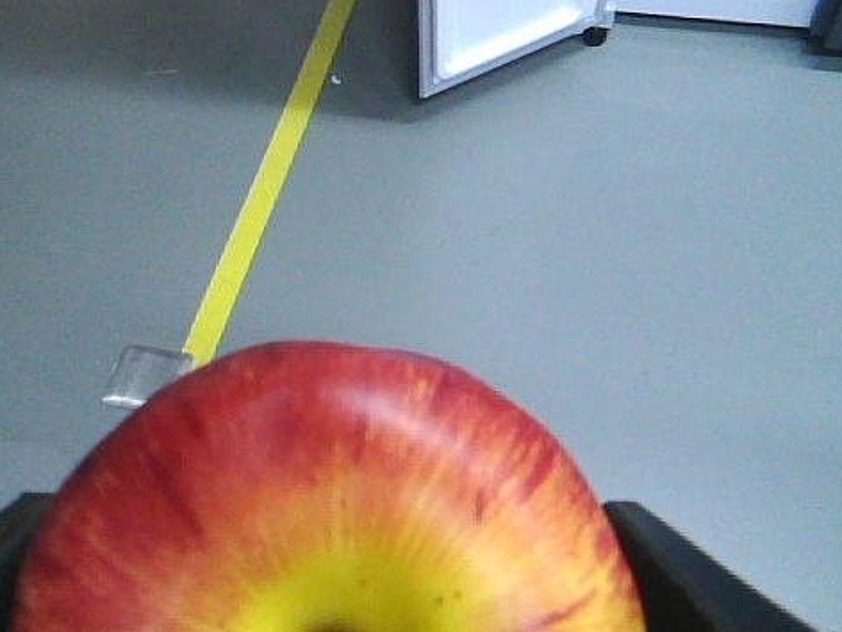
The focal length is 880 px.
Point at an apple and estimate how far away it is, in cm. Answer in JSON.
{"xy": [330, 575], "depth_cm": 9.7}
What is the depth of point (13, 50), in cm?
186.9
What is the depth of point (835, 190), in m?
1.422
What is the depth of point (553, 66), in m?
1.645
